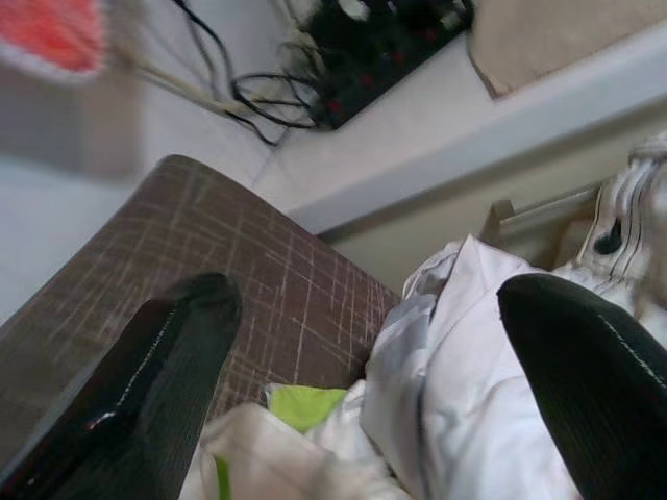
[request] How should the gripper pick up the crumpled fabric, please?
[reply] Pinch a raised fold gently.
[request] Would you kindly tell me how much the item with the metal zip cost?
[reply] I can't tell its price from a photo.
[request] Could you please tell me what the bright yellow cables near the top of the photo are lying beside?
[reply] The cables near the top are mostly black rather than bright yellow, and they lie beside a dark object with small red spots.
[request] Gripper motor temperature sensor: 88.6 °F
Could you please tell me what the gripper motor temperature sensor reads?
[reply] It reads 88.6 °F.
[request] is the brown checked woven chair at (262, 281) further away than 10 centimetres from cam
(yes/no)
[reply] yes
